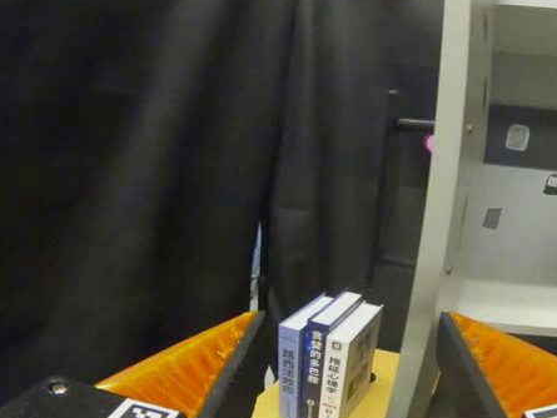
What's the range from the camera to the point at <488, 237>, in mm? The depth is 677 mm.
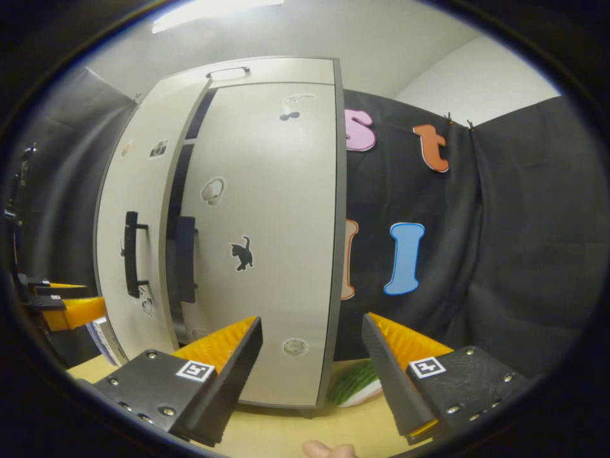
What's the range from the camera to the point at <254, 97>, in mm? The depth is 309 mm.
